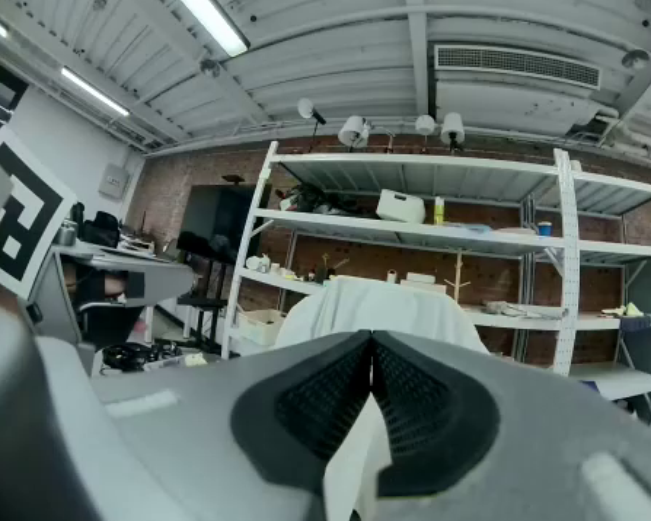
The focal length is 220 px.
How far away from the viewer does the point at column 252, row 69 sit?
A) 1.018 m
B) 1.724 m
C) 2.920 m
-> B
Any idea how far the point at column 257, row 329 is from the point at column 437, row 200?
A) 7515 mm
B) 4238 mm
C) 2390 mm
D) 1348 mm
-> D
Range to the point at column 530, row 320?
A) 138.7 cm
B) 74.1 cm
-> B
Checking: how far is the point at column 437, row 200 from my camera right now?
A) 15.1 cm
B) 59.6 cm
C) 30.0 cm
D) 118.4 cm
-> D
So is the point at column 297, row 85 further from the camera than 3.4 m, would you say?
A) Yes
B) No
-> B
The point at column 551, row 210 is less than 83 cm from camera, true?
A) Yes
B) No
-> B
